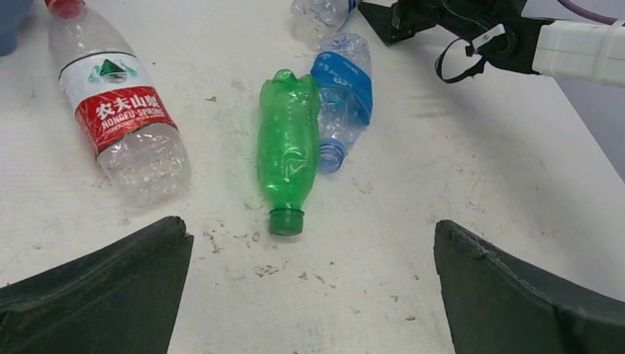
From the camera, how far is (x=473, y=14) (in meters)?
0.502

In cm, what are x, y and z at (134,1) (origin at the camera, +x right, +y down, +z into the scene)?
(-20.0, -19.8, 49.2)

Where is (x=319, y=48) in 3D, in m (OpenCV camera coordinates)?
(0.009, -0.162, 0.550)

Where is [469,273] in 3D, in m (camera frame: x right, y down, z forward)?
(0.041, 0.025, 0.110)

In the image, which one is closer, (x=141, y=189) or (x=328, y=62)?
(x=141, y=189)

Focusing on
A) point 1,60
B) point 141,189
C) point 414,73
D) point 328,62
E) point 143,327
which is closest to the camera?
point 143,327

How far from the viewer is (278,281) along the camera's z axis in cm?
38.2

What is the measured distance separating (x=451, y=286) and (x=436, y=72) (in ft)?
1.878

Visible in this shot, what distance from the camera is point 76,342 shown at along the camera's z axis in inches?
3.29

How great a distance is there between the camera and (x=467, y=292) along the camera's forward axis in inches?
4.40

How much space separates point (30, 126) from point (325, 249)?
0.914 feet

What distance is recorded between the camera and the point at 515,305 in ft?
0.273

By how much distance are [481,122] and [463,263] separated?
0.557m

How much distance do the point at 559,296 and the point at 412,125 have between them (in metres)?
0.497

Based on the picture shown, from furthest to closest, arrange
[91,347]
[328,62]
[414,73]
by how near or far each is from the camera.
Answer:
[414,73]
[328,62]
[91,347]

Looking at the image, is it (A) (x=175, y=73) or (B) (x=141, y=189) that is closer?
(B) (x=141, y=189)

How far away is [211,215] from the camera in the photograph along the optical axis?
39.1 centimetres

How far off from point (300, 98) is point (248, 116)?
0.238 feet

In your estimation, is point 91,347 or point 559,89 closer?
point 91,347

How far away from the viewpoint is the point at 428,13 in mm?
553

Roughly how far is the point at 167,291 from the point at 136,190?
0.240 m

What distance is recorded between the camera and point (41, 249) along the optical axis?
32.5cm

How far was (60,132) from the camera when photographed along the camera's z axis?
1.241 ft
